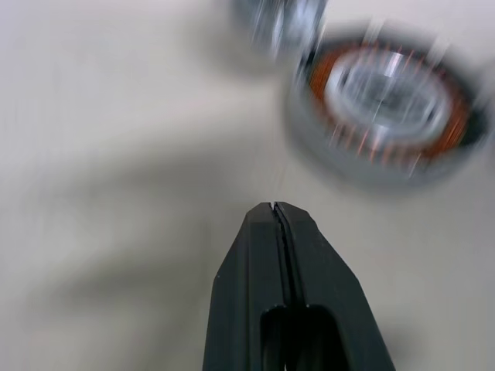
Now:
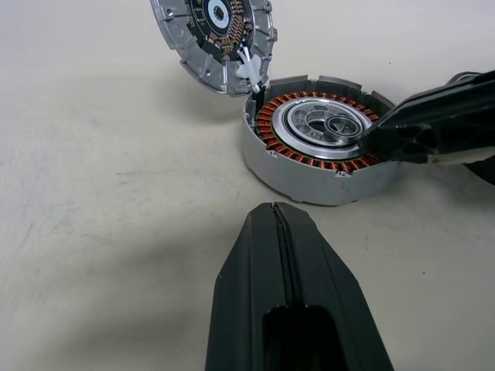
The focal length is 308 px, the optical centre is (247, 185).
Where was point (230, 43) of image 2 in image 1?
out of view
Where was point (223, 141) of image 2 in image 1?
[261, 96]
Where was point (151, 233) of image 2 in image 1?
[184, 213]
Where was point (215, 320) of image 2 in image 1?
on the gripper
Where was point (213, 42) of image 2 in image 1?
out of view
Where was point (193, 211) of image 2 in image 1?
[232, 187]
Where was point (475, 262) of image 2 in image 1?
out of view
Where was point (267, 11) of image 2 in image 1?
out of view
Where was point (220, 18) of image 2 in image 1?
out of view
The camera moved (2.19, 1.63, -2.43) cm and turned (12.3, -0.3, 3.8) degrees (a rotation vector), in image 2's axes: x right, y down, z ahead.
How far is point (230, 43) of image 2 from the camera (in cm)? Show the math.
Same point in image 1: out of view, so can't triangulate
Estimated depth ≈ 17.7 cm
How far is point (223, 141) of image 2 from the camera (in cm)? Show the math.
Same point in image 1: (261, 96)
Lens distortion: small
Corrected for the turn = (261, 96) rotated by (-12.3, 0.3, -3.8) degrees = (259, 164)
Disparity in x = 259 - 223 = 36 px
Pixels from centre = 259 - 247 = 12 px
Depth = (focal length × move right - pixels from centre × move ahead) / disparity = (308 × 2.19 - 12 × (-2.43)) / 36 = (674.52 - (-29.16)) / 36 = 703.68 / 36 = 19.5 cm
